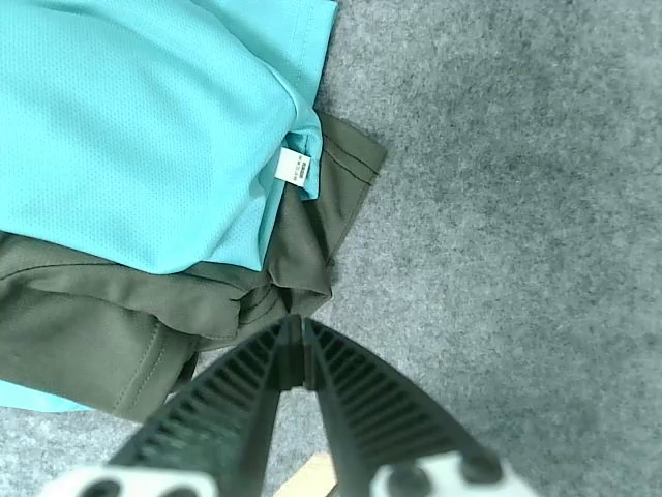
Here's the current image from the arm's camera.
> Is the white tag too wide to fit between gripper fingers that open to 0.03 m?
No
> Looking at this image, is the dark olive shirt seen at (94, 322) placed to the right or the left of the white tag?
Left
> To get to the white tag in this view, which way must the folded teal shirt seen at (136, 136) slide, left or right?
Right
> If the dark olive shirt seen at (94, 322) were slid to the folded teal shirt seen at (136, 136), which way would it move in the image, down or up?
Up
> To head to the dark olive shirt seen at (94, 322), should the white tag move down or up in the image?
Down
